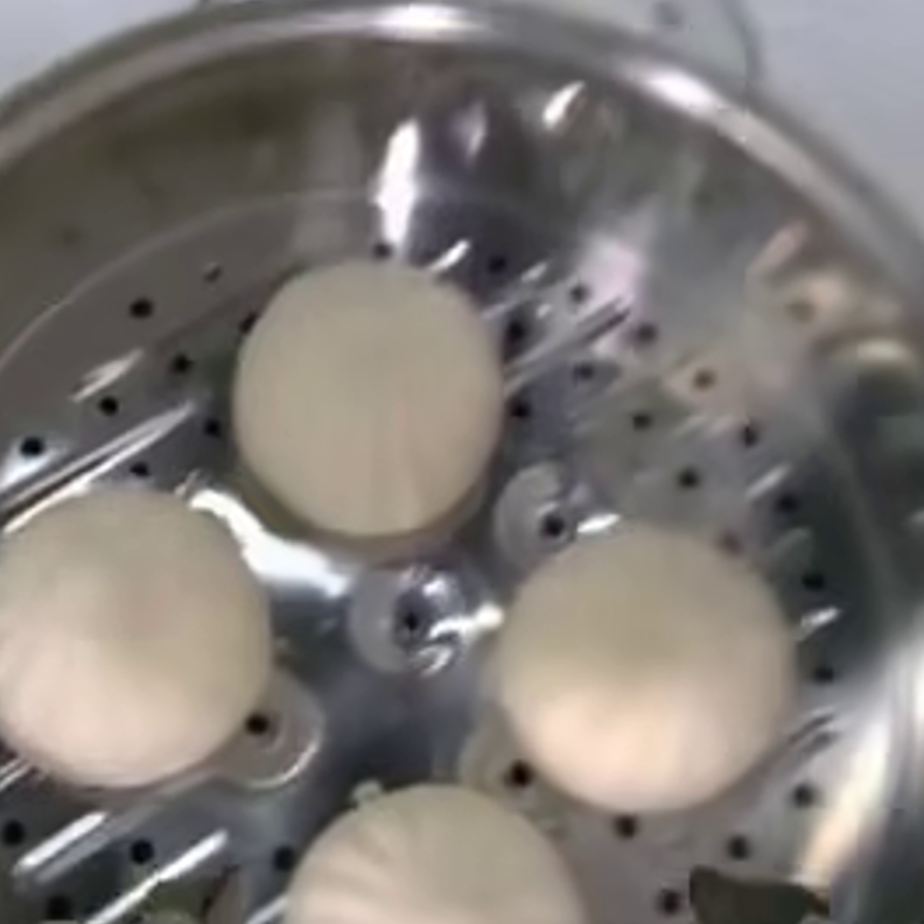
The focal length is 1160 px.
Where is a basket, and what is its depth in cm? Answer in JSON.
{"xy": [901, 495], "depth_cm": 30.0}
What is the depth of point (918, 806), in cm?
28.3
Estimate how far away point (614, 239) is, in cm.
34.9
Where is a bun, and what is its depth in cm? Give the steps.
Position in the image: (435, 908)
Opposite edges: (288, 890), (579, 890)
Apparent size = 579 - 288 = 291 px
Physical size ≈ 6.9 cm
Distance = focal length · physical size / apparent size = 1160 · 6.9 / 291 = 27.5 cm
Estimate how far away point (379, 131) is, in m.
0.338
